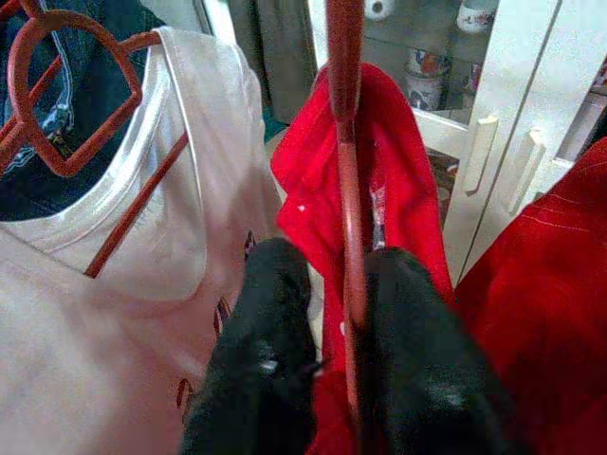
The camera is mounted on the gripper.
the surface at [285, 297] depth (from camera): 7.4 cm.
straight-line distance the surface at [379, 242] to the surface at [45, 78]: 26.0 cm.
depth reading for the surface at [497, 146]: 57.0 cm.
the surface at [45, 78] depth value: 26.0 cm.
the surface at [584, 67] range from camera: 43.9 cm.
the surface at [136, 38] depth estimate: 23.6 cm.
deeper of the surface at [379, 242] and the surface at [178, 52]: The surface at [178, 52].
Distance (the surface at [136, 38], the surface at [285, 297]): 22.8 cm.
